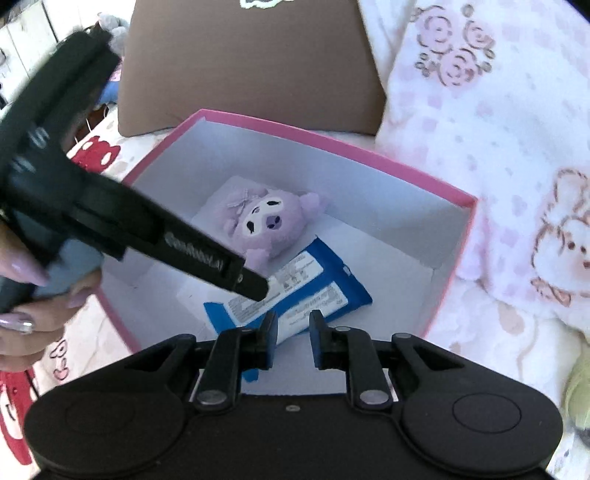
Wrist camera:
1. What distance separates the brown cushion at <251, 67> from the camera?
[1] 155 mm
[2] 292 mm
[3] 549 mm
[2] 292 mm
2. Is the separation between the pink box at <332, 142> and the camera under 100 mm?
[1] No
[2] Yes
[1] No
3. What is the depth separation between point <380, 350> and the blue packet at <313, 292>, the farther of the two?
[1] 139 mm
[2] 286 mm
[1] 139 mm
4. From where this photo was taken, how far away is the purple plush toy at <269, 225>?
[1] 141 mm
[2] 462 mm
[3] 256 mm
[3] 256 mm
5. between point <421, 442> and point <283, 220> which is further from camera
[1] point <283, 220>
[2] point <421, 442>
[1] point <283, 220>
6. What is the depth value of point <386, 217>?
[1] 135 mm
[2] 50 mm
[3] 82 mm
[4] 223 mm
[4] 223 mm
7. Estimate the camera's range to point <207, 378>.
[1] 32 mm
[2] 63 mm
[3] 16 mm
[4] 125 mm
[2] 63 mm
